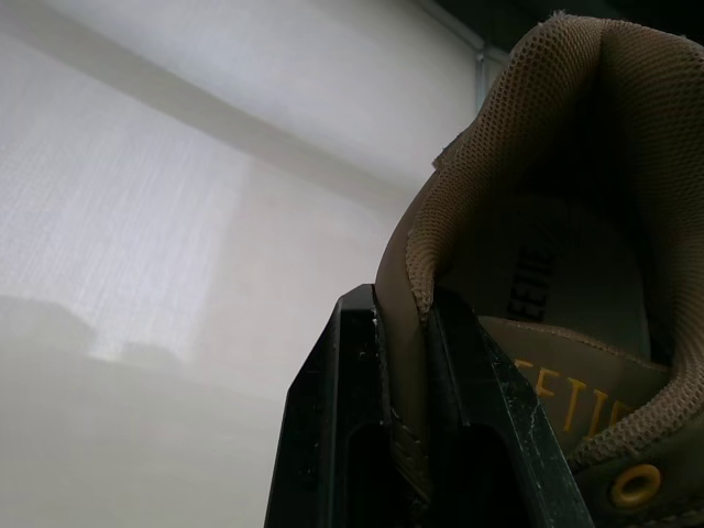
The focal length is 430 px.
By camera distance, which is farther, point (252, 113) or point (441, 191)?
point (252, 113)

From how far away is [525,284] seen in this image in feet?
0.368

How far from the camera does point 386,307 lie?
79mm

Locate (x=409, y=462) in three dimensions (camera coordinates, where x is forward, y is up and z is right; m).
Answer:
(0.068, -0.032, 0.009)

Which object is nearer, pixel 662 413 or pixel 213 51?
pixel 662 413

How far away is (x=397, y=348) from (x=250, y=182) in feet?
1.708

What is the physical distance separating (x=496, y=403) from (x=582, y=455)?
0.024 meters

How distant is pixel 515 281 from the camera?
0.112m

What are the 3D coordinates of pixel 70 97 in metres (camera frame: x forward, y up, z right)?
(0.470, 0.183, -0.311)

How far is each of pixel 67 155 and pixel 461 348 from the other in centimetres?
51.3

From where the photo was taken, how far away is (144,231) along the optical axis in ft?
1.547

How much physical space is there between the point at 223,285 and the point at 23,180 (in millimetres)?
220

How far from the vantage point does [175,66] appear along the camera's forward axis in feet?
1.807

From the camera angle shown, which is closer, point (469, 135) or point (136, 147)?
point (469, 135)

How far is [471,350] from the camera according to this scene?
7.1cm

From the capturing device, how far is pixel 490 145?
0.082 meters

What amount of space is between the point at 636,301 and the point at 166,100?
0.563 m

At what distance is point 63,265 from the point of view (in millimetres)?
424

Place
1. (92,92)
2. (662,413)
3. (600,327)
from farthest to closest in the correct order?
(92,92) > (600,327) > (662,413)

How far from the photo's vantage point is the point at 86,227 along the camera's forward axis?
442 mm

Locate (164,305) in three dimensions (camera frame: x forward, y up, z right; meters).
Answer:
(0.461, -0.044, -0.203)

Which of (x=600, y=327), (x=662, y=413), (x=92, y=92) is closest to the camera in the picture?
(x=662, y=413)
